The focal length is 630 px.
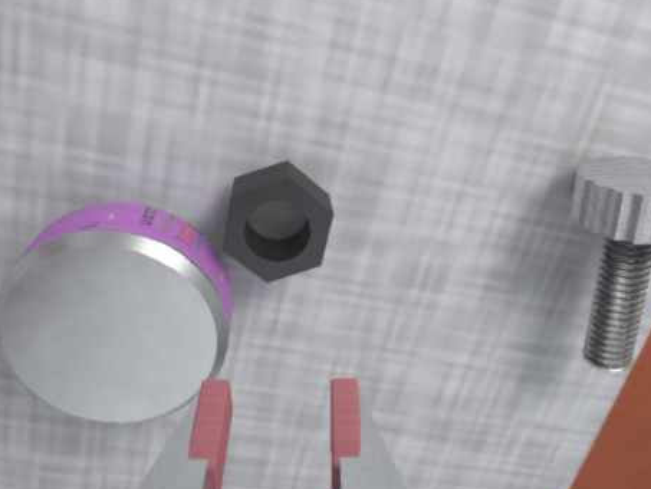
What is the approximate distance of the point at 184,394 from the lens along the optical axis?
0.808 feet

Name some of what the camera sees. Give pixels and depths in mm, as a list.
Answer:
- can (115,314): 229 mm
- bolt (635,216): 218 mm
- nut (278,250): 249 mm

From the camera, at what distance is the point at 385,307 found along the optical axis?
0.277m

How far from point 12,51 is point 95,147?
0.139 ft

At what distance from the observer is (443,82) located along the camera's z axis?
0.236 m

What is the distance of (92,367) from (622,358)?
21.2cm

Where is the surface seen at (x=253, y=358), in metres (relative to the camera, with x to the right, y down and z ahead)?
(-0.032, 0.051, 0.284)

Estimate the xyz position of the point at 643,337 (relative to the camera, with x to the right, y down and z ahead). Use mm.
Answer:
(151, 44, 296)

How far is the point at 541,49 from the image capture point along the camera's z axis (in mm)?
234

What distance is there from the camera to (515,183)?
0.257m

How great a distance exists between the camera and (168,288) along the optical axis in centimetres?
22.6

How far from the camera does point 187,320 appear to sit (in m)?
0.232

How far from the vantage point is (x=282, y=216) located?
0.255m

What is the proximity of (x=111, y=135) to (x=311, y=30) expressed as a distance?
0.276 ft
